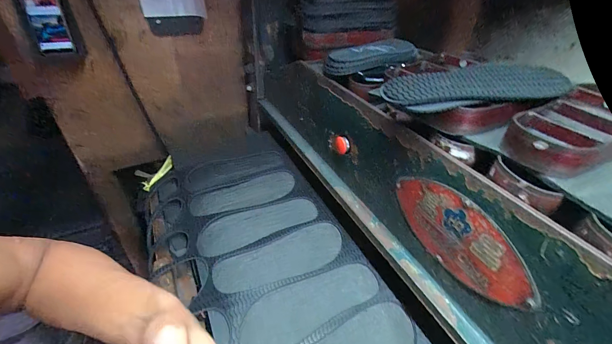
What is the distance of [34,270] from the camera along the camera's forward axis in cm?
32.3

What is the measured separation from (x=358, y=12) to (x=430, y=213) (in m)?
0.485

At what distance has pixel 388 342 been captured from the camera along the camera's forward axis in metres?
0.491

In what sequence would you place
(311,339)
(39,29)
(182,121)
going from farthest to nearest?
(182,121) → (39,29) → (311,339)

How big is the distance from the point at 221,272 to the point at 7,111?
0.905 meters

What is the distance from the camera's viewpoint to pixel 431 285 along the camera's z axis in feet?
1.537

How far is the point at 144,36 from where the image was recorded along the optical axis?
90.1cm

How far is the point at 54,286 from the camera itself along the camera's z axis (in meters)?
0.312

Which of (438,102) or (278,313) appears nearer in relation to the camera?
(438,102)

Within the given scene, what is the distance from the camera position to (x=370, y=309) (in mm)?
537

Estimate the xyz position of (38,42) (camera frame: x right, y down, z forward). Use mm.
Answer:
(-696, -337, 749)

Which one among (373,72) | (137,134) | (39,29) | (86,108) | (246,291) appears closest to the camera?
(246,291)

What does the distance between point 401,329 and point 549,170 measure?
0.354 metres

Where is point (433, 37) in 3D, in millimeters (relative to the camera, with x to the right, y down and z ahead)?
(448, -473, 1009)

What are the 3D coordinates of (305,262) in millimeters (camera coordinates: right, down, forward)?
(-1, 191, 610)

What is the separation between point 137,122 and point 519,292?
110.1 cm

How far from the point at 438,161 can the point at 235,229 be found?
0.467 metres

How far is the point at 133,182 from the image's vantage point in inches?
44.86

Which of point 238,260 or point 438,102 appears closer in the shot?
point 438,102

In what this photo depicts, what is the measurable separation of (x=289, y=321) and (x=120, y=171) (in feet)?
3.051

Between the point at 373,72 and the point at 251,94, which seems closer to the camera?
the point at 373,72

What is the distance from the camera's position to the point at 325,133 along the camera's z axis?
69.8 cm

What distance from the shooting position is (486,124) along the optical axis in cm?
39.5
